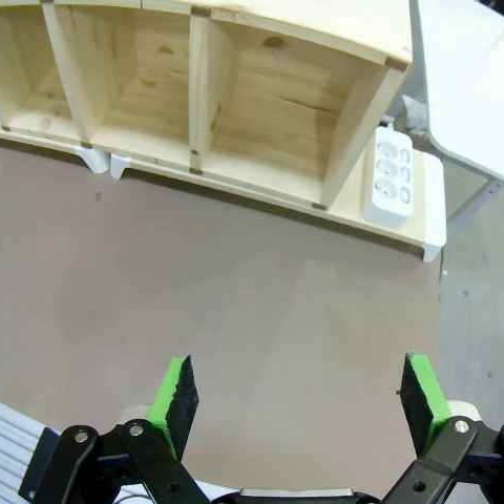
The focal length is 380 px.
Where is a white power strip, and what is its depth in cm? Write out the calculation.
Pixel: (392, 175)
Edges: (364, 176), (412, 176)
Size in pixels = 412 − 364 = 48 px
True size ≈ 7.8 cm
Depth = focal length × true size / size in pixels = 380 × 7.8 / 48 = 61.8 cm
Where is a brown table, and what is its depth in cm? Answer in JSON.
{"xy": [267, 284], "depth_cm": 55.7}
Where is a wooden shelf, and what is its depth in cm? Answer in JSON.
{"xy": [267, 64], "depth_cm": 54.4}
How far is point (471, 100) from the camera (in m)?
0.899
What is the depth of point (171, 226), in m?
0.560
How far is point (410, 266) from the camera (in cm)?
62.2
